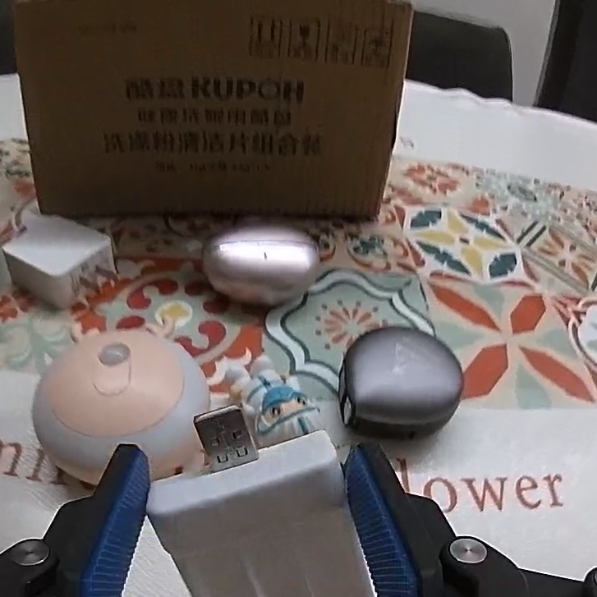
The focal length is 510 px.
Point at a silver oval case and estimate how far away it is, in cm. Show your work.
Pixel: (259, 268)
Edges: (202, 264), (319, 264)
Span in the image = 319 - 202 = 117 px
Real span ~ 6.0 cm
Distance from the camera = focal length * real span / span in the image = 510 * 6.0 / 117 = 26.2 cm
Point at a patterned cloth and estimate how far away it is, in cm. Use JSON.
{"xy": [526, 284], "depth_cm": 29.0}
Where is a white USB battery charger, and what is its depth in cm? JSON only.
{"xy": [280, 565], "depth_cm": 10.7}
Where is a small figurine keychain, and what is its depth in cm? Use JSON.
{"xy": [276, 405], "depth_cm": 18.4}
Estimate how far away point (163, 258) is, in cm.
29.2
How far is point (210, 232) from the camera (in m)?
0.314
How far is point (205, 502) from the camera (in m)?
0.102
